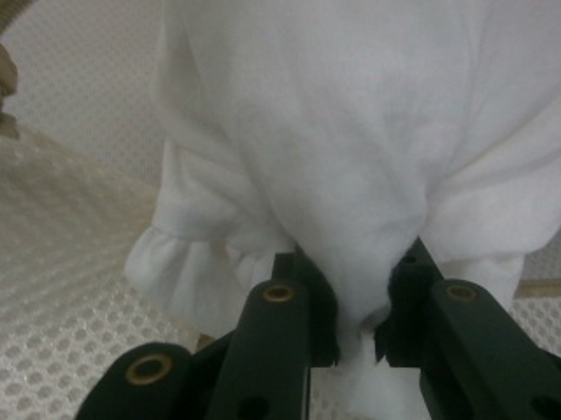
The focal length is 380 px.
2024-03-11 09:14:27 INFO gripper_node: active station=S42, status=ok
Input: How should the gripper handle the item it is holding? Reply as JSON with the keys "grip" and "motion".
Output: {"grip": "pinch a fold firmly enough that it doesn't slip", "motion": "lift slowly and keep it from snagging"}
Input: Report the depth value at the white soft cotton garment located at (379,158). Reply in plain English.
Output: 7.4 cm or so.
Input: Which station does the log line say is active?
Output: S42
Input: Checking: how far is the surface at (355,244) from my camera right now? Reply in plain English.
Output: Maybe 7.7 cm.
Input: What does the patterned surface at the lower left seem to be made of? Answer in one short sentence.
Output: It seems to be a mesh-like material with small holes.
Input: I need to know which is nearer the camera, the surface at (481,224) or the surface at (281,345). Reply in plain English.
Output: Should be the surface at (281,345).
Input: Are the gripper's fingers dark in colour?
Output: Yes, they are dark.
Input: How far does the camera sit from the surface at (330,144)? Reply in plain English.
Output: It's about 7.4 cm away.
